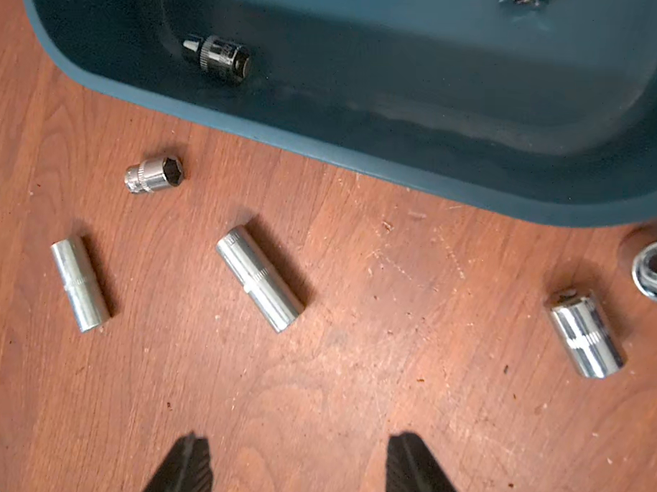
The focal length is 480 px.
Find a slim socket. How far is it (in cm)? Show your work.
Location: (72, 259)
Opposite edges: (64, 239), (96, 327)
Size in the image = sqrt((96 - 64)**2 + (327 - 239)**2) = 94 px
True size ~ 4.7 cm
Depth = focal length * true size / size in the image = 480 * 4.7 / 94 = 24.0 cm
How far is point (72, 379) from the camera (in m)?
0.284
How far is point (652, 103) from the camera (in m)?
0.159
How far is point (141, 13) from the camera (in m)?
0.231
